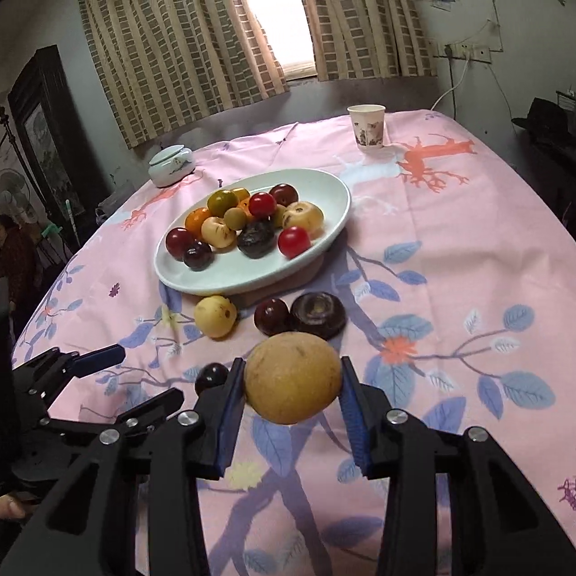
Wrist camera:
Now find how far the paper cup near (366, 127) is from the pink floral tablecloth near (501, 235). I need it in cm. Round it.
About 34 centimeters.
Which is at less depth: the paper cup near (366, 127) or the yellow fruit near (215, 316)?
The yellow fruit.
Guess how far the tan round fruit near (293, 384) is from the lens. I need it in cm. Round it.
About 10 centimeters.
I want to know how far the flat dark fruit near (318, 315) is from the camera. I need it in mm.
About 215 millimeters.
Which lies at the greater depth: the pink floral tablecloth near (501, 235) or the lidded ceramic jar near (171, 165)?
The lidded ceramic jar.
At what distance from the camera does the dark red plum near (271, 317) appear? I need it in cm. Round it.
About 22 centimeters.
